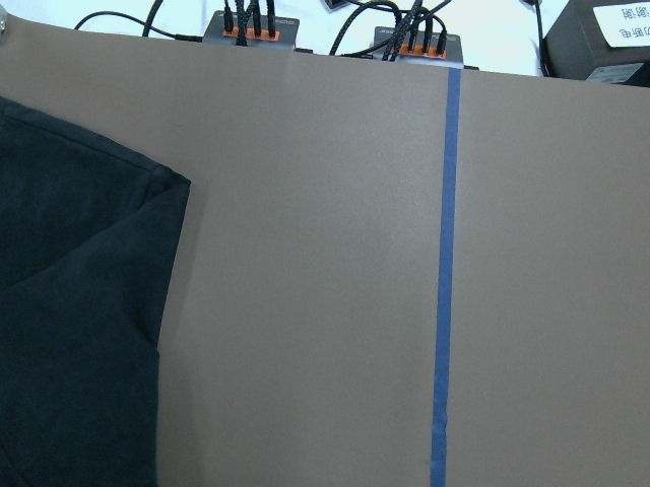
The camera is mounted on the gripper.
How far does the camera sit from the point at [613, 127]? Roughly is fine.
Along the camera's viewing axis, the point at [613, 127] is 38 centimetres out.
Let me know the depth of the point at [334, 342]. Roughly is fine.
The estimated depth of the point at [334, 342] from the camera is 33 centimetres.
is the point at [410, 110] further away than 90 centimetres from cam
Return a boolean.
false
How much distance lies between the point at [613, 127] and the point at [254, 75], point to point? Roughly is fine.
The distance from the point at [613, 127] to the point at [254, 75] is 30 centimetres.
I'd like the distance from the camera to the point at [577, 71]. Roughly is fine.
The depth of the point at [577, 71] is 47 centimetres.
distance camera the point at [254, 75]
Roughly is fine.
The distance from the camera to the point at [254, 75] is 39 centimetres.
